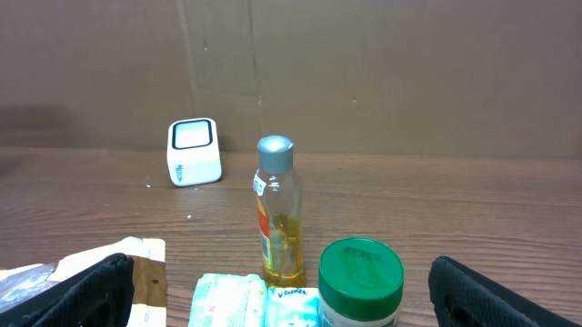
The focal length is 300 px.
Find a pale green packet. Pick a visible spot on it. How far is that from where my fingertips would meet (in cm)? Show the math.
Where the fingertips would meet: pixel (287, 270), depth: about 9.5 cm
Pale green packet: pixel (229, 300), depth: about 27.0 cm
Forward = object depth - fingertip depth = 27.0 - 9.5 = 17.5 cm
Right of the fingertips: about -5.4 cm
Down from the fingertips: about 9.2 cm
Straight-line distance = sqrt(forward^2 + right^2 + down^2) = sqrt(17.5^2 + (-5.4)^2 + 9.2^2) = 20.5 cm
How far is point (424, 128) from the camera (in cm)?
56.4
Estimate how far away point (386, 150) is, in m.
0.597
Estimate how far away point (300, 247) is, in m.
0.301
